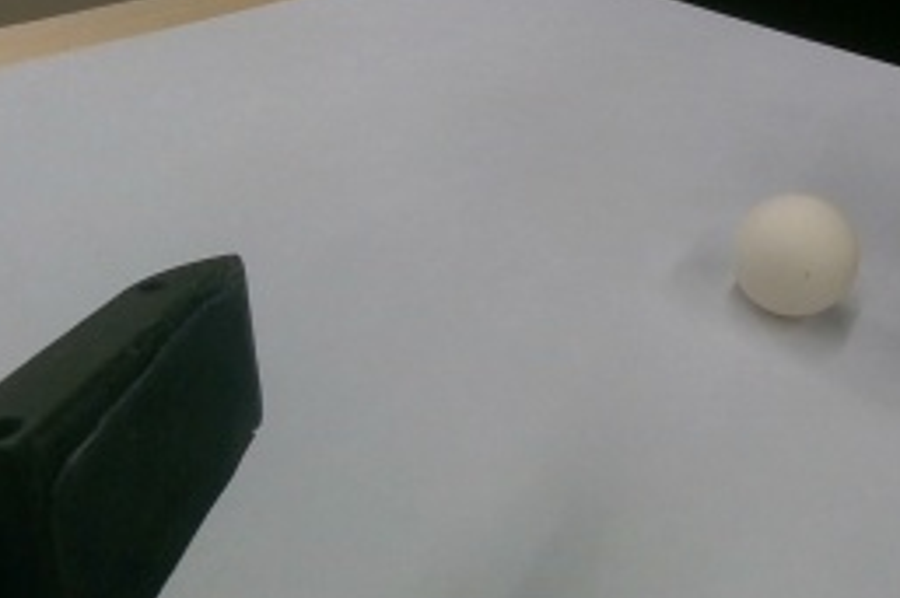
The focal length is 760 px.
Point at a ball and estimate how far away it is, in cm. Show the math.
Location: (793, 250)
Endpoints: (733, 255), (859, 255)
Size in the image = 859 - 733 = 126 px
Real size ≈ 3.9 cm
Distance from the camera = focal length × real size / size in the image = 760 × 3.9 / 126 = 23.5 cm
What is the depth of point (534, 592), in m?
0.171
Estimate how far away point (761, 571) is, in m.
0.181
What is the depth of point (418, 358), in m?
0.226
